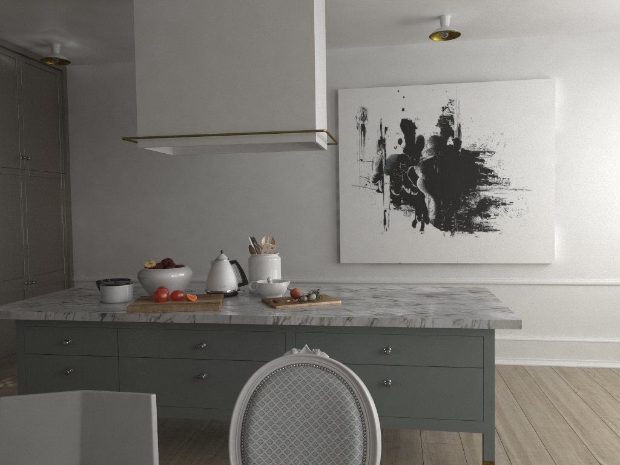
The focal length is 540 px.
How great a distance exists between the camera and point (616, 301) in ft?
12.6

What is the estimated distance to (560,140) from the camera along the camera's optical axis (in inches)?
152

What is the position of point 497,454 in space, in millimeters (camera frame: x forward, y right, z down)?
(2517, 881, 1040)

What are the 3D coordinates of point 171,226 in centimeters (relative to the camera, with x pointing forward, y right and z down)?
(435, -113, -5)

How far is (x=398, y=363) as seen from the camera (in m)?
2.25

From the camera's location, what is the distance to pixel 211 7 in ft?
8.50

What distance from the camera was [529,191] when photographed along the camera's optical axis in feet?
12.7

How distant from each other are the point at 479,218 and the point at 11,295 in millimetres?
3413

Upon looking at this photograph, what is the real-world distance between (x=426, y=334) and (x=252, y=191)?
2.34 m

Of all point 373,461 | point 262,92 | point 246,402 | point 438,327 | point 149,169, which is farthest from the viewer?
point 149,169

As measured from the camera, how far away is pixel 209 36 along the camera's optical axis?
2.60 meters

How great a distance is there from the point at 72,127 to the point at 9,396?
3672 millimetres

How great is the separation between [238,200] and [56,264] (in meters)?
1.57

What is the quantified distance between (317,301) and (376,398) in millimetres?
506

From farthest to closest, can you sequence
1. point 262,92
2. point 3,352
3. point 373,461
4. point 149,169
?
point 149,169 → point 3,352 → point 262,92 → point 373,461

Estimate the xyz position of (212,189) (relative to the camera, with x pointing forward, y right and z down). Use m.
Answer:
(4.28, -0.78, -0.34)

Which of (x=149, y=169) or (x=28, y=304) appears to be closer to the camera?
(x=28, y=304)

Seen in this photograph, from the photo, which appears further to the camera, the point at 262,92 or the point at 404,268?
the point at 404,268

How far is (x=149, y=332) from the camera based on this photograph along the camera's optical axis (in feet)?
7.95

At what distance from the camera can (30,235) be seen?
4016mm

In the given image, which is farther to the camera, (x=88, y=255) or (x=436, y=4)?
(x=88, y=255)

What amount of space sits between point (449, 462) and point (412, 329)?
0.71 m

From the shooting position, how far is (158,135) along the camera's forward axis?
8.74ft
